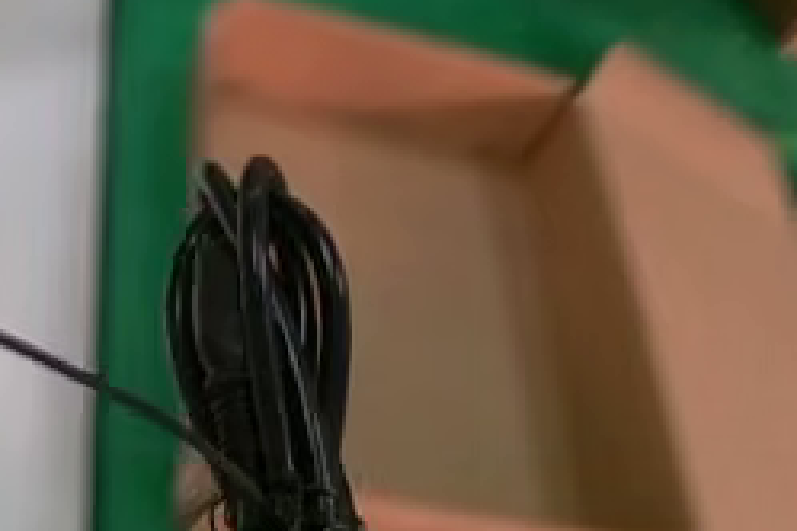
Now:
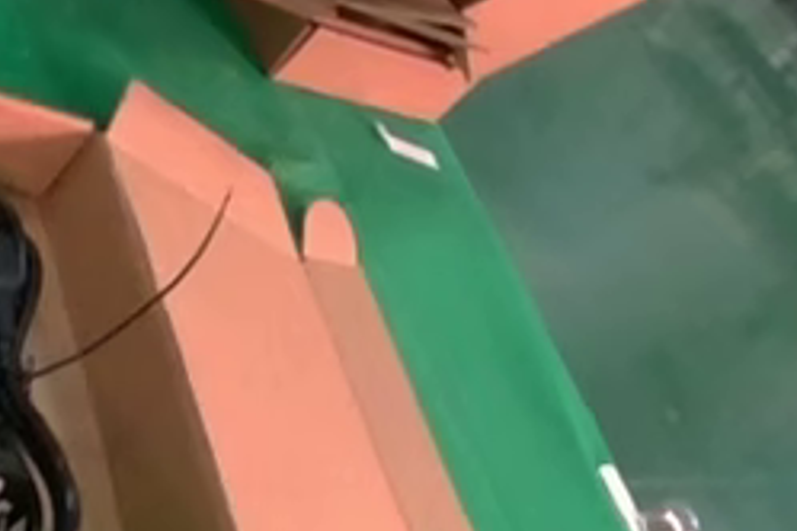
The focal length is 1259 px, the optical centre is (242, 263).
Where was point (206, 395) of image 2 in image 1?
[668, 344]
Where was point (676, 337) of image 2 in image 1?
out of view
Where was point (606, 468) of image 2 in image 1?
out of view
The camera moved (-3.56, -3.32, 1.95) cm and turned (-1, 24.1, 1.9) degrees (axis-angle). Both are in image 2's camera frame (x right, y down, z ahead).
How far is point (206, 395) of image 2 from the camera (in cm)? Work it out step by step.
Same point in image 1: (668, 344)
Lens distortion: small
With the camera's turn undone = (668, 344) rotated by (1, -24.1, -1.9) degrees = (125, 313)
Shift in y = 313 − 395 = -82 px
Pixels from centre = 313 − 263 = 50 px
Depth = (focal length × move down − pixels from centre × move ahead) / shift = (1259 × (-3.32) − 50 × 1.95) / (-82) = (-4179.88 − 97.5) / (-82) = -4277.38 / (-82) = 52.2 cm
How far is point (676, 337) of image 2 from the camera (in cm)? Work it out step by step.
Same point in image 1: out of view, so can't triangulate
Depth by eye ≈ 308.1 cm
